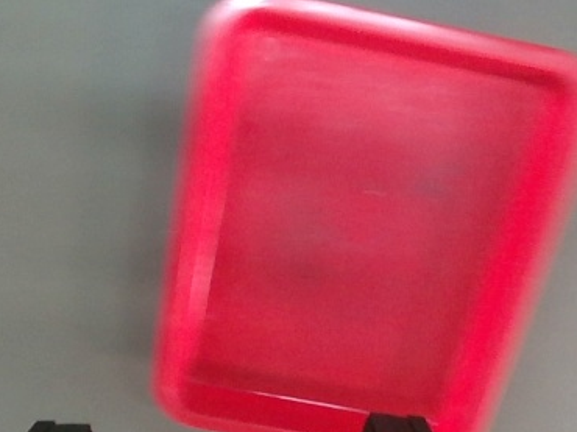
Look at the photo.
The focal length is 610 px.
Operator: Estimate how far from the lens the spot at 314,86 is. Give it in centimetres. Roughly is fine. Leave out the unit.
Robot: 43
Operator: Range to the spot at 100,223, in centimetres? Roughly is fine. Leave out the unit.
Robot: 46
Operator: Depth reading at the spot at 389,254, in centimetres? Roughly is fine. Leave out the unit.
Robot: 47
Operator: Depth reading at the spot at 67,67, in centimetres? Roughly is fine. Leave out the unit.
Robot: 43
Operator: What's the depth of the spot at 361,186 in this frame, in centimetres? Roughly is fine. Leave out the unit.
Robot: 45
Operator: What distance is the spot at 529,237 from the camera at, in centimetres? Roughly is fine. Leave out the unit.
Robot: 44
